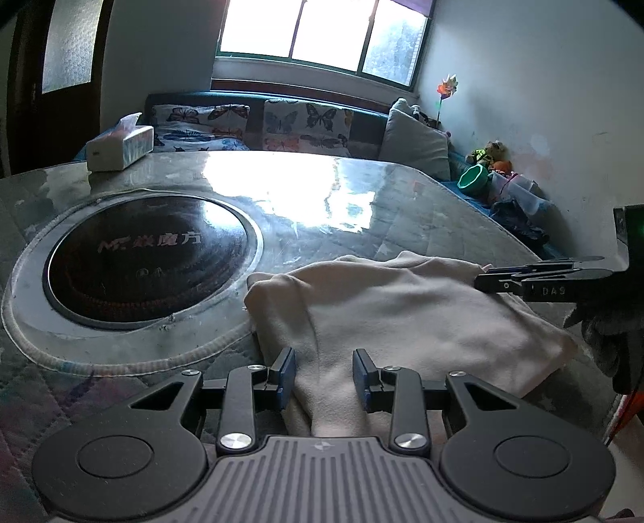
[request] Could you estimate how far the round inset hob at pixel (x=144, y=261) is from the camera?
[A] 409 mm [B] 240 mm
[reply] [B] 240 mm
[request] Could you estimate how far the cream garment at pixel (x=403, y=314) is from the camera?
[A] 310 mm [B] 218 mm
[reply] [B] 218 mm
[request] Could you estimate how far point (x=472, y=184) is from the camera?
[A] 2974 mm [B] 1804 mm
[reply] [B] 1804 mm
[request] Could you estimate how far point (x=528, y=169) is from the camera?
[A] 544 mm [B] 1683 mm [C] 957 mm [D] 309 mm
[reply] [B] 1683 mm
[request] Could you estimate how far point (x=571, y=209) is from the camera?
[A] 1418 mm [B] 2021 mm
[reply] [A] 1418 mm
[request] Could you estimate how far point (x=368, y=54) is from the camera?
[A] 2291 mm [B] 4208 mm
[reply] [A] 2291 mm
